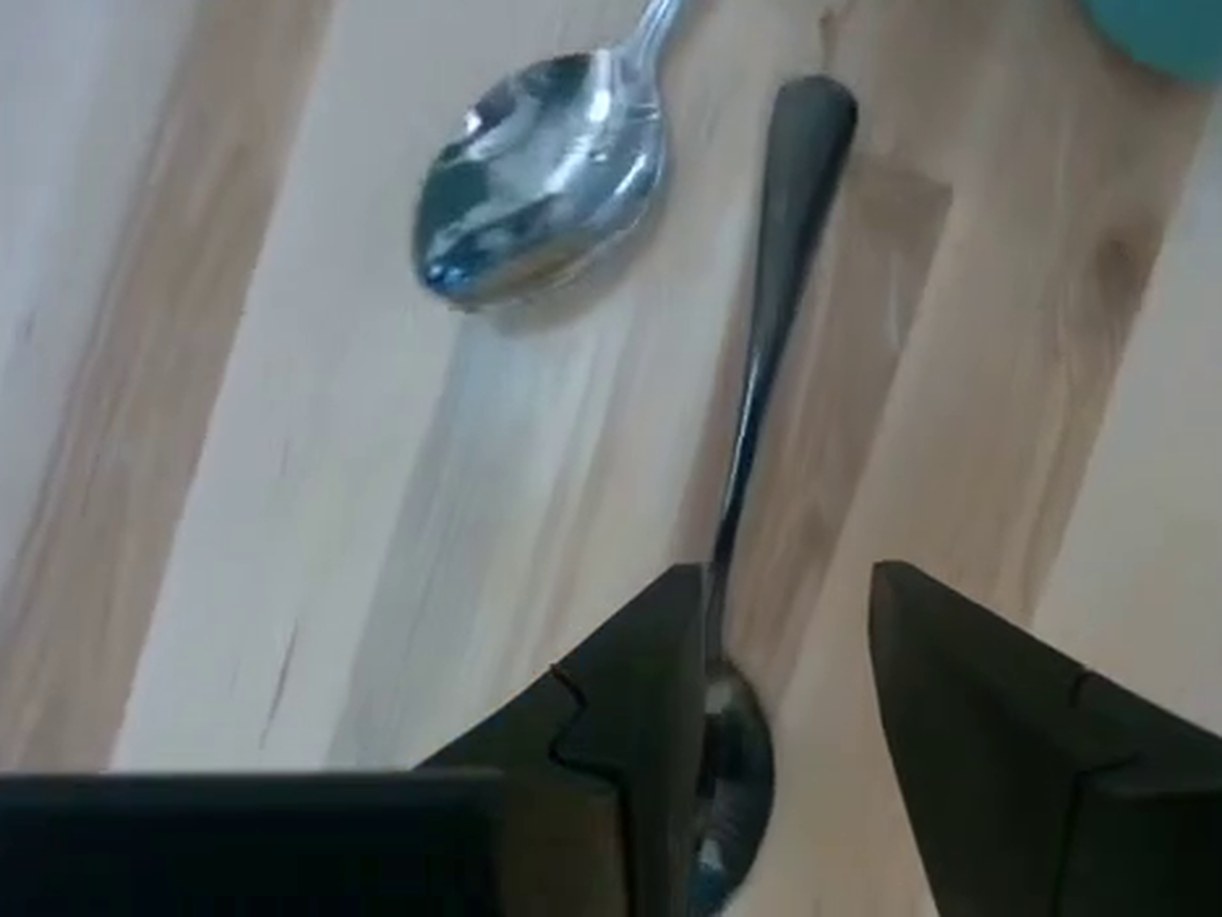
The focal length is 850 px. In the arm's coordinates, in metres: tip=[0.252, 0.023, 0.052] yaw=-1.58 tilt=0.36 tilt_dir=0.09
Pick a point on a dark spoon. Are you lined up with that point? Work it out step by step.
Dark spoon: pixel (755, 424)
Going straight down, the gripper lands at: (784, 552)
Error right in the image ~ -0.006 m
Error up in the image ~ 0.026 m
Image right, in the arm's axes = (cos(yaw), sin(yaw)) = (cos(-1.58), sin(-1.58)) = (-0.009, -1.000)
Image up, in the arm's axes = (-sin(yaw), cos(yaw)) = (1.000, -0.009)
Move = error right * image right + error up * image up = -0.006 * (-0.009, -1.000) + 0.026 * (1.000, -0.009) = (0.026, 0.006) m
Target = tip + move = (0.252, 0.023) + (0.026, 0.006) = (0.278, 0.029) m
Distance to move = sqrt(0.026**2 + 0.006**2) = 0.027 m
Lined up (within 0.02 m)? 0.027 >= 0.02, so no
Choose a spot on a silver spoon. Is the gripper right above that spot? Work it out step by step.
Silver spoon: pixel (533, 171)
Going straight down, the gripper lands at: (784, 552)
Error right in the image ~ -0.047 m
Error up in the image ~ 0.072 m
Image right, in the arm's axes = (cos(yaw), sin(yaw)) = (cos(-1.58), sin(-1.58)) = (-0.009, -1.000)
Image up, in the arm's axes = (-sin(yaw), cos(yaw)) = (1.000, -0.009)
Move = error right * image right + error up * image up = -0.047 * (-0.009, -1.000) + 0.072 * (1.000, -0.009) = (0.072, 0.046) m
Target = tip + move = (0.252, 0.023) + (0.072, 0.046) = (0.324, 0.069) m
Distance to move = sqrt(0.072**2 + 0.046**2) = 0.085 m
Lined up (within 0.02 m)? 0.085 >= 0.02, so no
